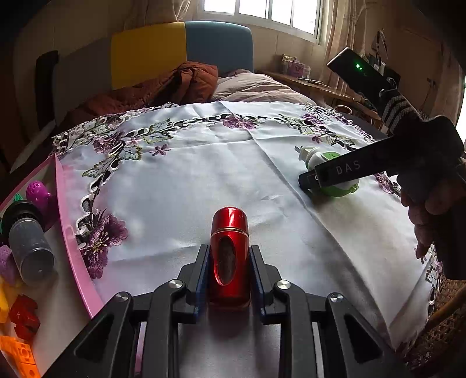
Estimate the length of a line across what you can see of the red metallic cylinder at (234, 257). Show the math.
Real span ≈ 2.1 cm
Opposite edges: (212, 257), (247, 257)
Span in pixels = 247 - 212 = 35 px
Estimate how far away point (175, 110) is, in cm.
32.9
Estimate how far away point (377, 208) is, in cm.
17.3
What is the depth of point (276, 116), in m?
0.342
